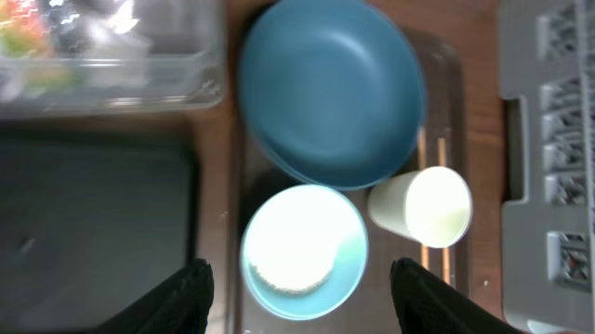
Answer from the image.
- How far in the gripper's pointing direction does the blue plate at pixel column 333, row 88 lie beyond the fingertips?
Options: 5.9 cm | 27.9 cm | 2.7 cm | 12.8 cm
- 27.9 cm
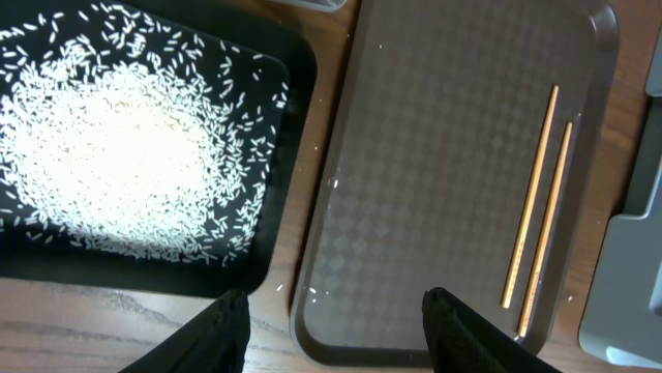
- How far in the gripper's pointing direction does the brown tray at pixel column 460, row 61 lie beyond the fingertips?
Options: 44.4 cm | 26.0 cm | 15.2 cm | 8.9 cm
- 26.0 cm
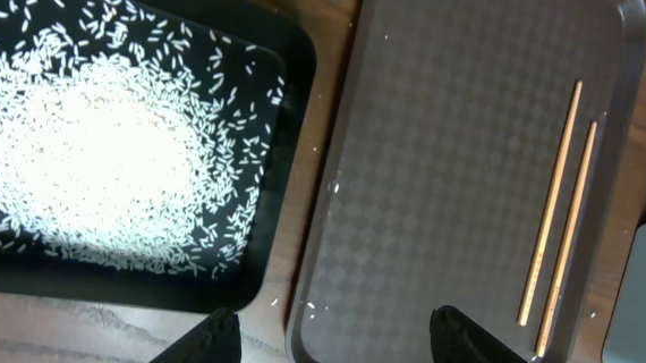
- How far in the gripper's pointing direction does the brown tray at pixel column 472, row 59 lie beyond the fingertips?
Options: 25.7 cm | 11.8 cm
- 25.7 cm
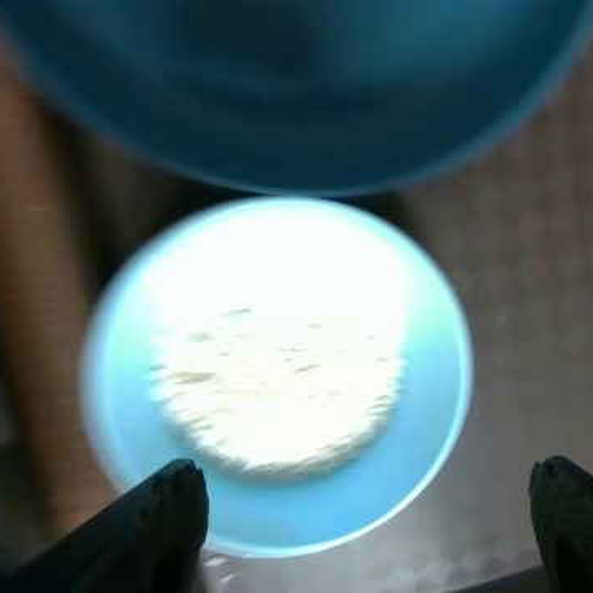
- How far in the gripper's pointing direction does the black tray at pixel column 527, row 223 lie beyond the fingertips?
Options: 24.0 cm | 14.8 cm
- 14.8 cm
